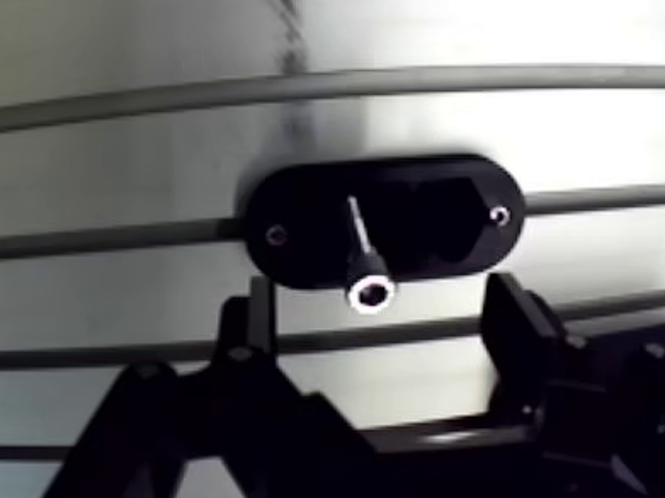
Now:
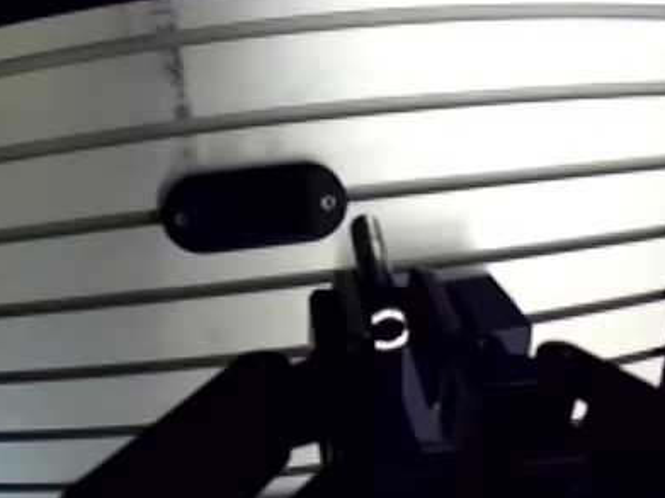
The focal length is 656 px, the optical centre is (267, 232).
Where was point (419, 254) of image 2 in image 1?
[603, 293]
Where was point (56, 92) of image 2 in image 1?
[89, 25]
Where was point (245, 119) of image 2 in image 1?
[384, 82]
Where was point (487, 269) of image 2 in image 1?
out of view
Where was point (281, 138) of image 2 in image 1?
[434, 115]
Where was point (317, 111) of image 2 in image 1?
[486, 77]
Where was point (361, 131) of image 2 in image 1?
[543, 113]
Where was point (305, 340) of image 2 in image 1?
[436, 413]
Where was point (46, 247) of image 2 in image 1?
[60, 269]
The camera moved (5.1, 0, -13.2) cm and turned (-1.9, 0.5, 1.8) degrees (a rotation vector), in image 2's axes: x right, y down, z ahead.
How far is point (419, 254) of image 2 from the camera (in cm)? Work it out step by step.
Same point in image 1: (603, 293)
Lens distortion: too large to triangulate
Estimated depth ≈ 39.0 cm
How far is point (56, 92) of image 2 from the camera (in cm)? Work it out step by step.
Same point in image 1: (89, 25)
Lens distortion: too large to triangulate
Estimated depth ≈ 34.7 cm
